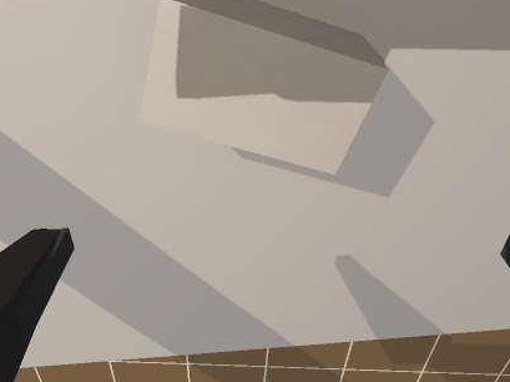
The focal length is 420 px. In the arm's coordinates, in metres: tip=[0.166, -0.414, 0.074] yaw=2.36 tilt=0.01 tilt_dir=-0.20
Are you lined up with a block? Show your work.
Block: at (257, 76)
Spot straight below the gripper: (276, 119)
Error right in the picture ≈ -0.006 m
Error up in the picture ≈ 0.015 m
Picture right, in the arm's axes = (cos(yaw), sin(yaw)) = (cos(2.36), sin(2.36)) = (-0.710, 0.704)
Picture up, in the arm's axes = (-sin(yaw), cos(yaw)) = (-0.704, -0.710)
Move = error right · picture right + error up · picture up = -0.006 · (-0.710, 0.704) + 0.015 · (-0.704, -0.710) = (-0.006, -0.015) m
Target = tip + move = (0.166, -0.414) + (-0.006, -0.015) = (0.160, -0.429) m
Distance to move = √((-0.006)² + (-0.015)²) = 0.016 m
Lined up (within 0.02 m)? 0.016 < 0.02, so yes
